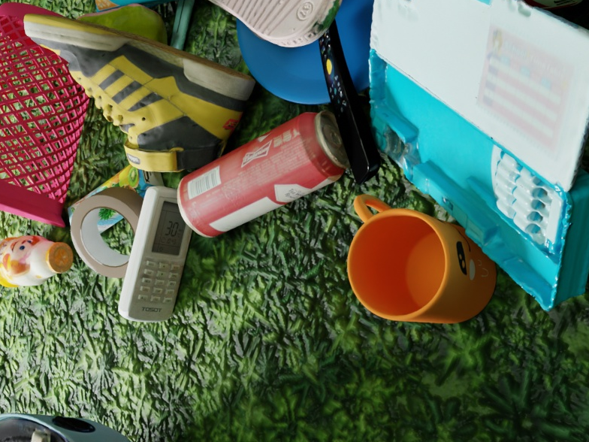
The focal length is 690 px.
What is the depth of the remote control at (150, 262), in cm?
70.3
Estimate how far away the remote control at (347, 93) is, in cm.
59.1
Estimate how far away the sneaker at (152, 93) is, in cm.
70.0
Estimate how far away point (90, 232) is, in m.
0.722
